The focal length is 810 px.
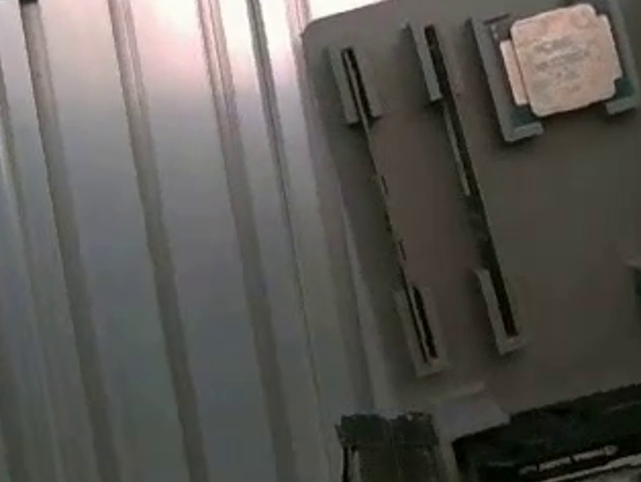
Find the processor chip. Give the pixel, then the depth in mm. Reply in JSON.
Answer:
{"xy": [570, 58], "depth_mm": 340}

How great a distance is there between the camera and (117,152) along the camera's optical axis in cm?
36.3

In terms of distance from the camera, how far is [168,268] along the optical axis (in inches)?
14.50

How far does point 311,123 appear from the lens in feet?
1.194

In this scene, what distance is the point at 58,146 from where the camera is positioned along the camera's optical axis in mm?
364

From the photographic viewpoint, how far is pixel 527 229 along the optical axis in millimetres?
360

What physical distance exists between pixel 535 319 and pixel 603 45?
125 mm

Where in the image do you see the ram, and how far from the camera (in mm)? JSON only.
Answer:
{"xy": [466, 162], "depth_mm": 340}

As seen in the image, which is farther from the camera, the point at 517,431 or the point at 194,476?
the point at 194,476

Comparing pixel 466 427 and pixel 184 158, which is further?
pixel 184 158

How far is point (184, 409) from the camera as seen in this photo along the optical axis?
373 millimetres

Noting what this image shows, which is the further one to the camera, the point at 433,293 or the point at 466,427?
the point at 433,293

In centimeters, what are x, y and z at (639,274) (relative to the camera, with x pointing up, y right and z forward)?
(-1.5, 14.3, 35.8)

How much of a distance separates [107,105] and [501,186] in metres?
0.181

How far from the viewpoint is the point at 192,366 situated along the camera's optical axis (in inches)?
14.63

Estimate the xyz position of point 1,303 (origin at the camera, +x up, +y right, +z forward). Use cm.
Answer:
(-2.7, -14.3, 36.9)

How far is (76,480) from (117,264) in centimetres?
9.9

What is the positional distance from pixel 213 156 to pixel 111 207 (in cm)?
5.1

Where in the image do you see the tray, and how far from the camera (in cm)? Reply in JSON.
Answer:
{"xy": [605, 207], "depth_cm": 36.0}

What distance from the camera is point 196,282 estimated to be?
368 millimetres
